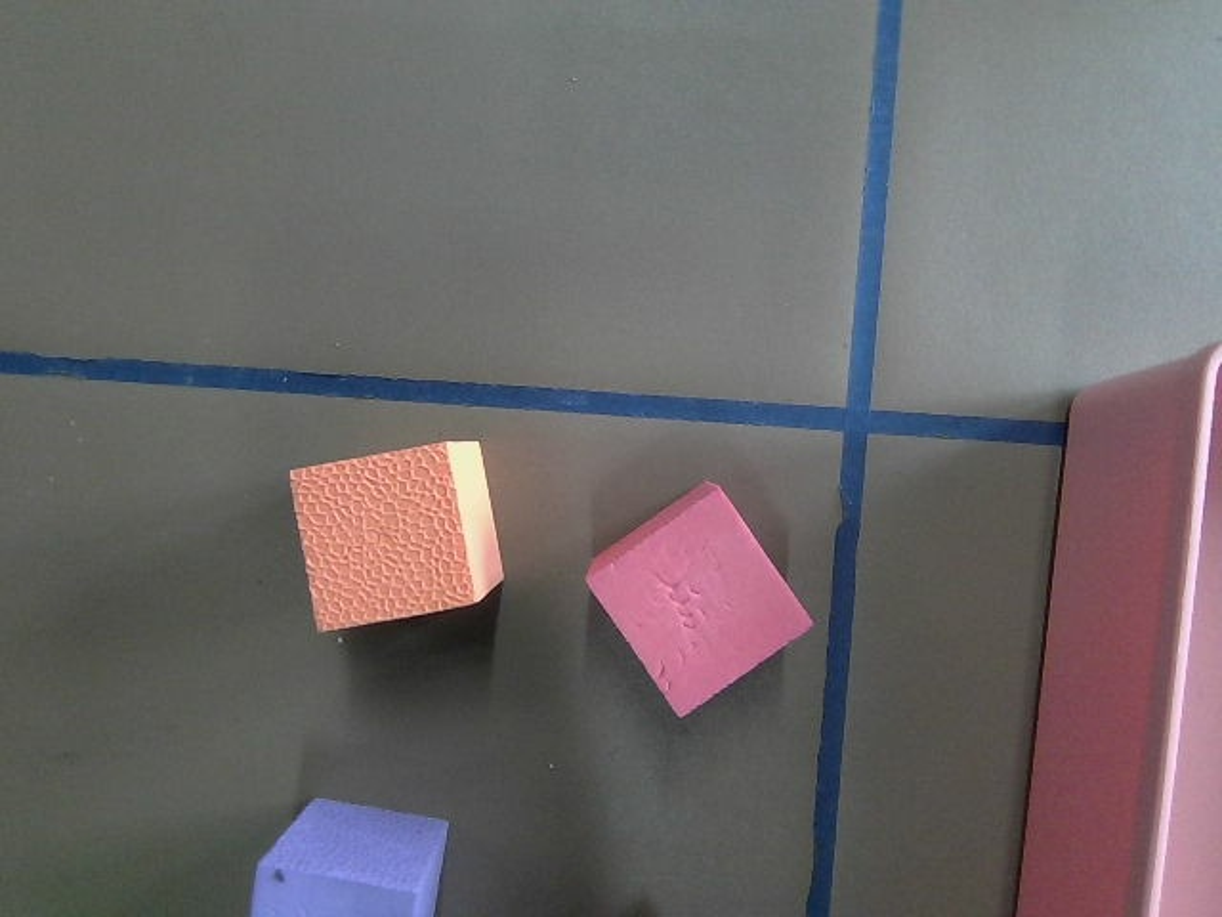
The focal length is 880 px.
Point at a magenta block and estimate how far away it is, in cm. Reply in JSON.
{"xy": [690, 587], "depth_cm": 32.0}
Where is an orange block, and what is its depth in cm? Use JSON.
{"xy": [396, 526], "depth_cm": 31.9}
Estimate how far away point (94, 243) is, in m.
0.380
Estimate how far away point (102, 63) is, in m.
0.378
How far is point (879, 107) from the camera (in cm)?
37.1
